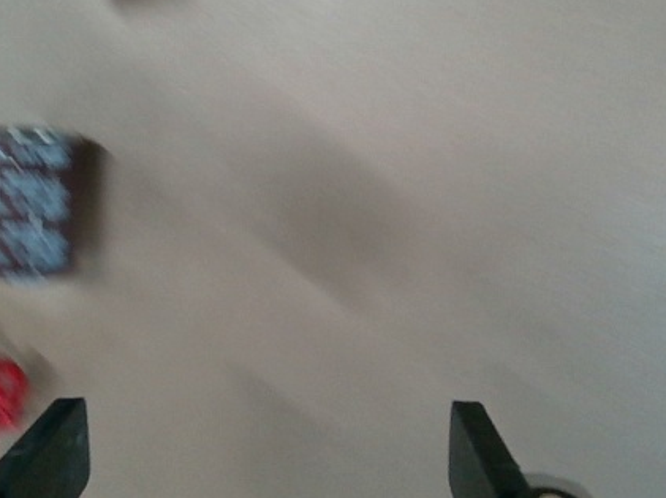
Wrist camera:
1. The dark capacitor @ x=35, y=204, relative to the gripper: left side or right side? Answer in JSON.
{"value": "left"}
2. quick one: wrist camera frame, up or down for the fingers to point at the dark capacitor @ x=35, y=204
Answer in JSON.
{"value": "up"}
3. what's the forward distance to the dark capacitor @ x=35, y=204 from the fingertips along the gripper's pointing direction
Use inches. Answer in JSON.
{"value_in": 1.3}
